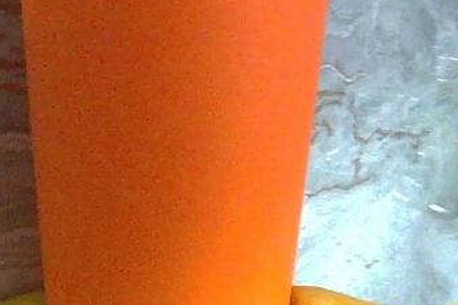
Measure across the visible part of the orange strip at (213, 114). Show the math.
Physical size ~ 3.3 cm
Endpoints: (32, 114), (312, 114)
Apparent size = 312 - 32 = 280 px
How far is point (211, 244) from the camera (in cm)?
6.1
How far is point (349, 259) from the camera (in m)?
0.188
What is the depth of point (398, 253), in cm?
22.7
